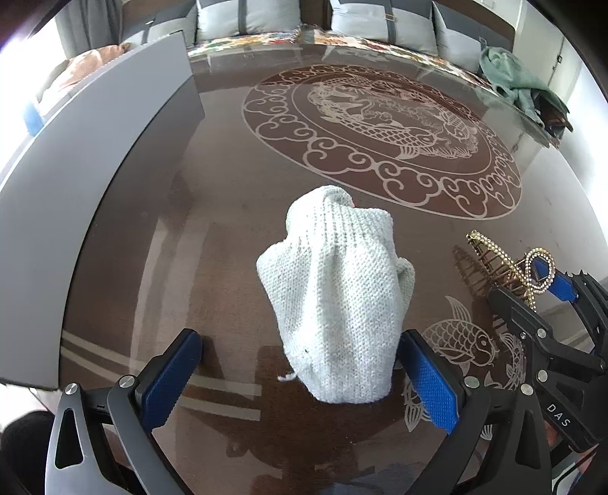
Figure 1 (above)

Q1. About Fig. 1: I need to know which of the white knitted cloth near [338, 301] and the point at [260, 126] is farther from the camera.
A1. the point at [260, 126]

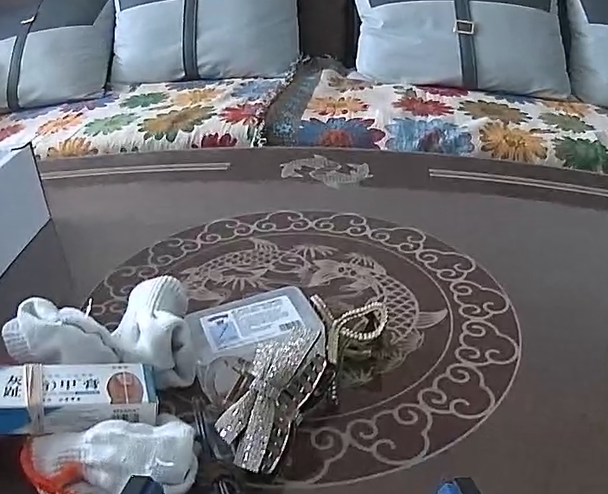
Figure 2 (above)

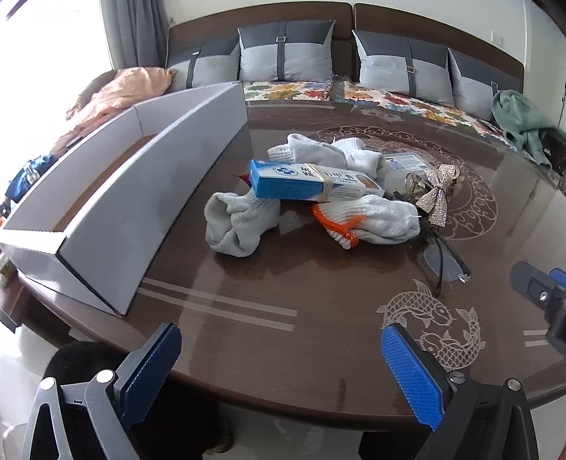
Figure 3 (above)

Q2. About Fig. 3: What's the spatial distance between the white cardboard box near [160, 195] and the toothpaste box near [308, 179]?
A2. about 167 mm

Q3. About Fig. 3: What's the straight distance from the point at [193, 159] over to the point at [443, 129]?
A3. about 623 mm

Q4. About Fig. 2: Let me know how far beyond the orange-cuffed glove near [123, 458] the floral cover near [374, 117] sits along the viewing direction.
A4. about 782 mm

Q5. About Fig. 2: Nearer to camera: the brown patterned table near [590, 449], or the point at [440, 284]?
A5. the brown patterned table near [590, 449]

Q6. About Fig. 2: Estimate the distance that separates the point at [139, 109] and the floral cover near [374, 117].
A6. about 580 mm

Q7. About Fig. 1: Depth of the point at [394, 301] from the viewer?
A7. about 79 mm

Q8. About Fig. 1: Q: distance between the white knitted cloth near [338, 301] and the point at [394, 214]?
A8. about 96 mm

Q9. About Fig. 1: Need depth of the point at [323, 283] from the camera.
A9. about 82 mm

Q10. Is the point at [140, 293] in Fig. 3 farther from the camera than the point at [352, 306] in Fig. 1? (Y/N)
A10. Y

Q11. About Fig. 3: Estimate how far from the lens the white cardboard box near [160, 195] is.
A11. about 251 mm

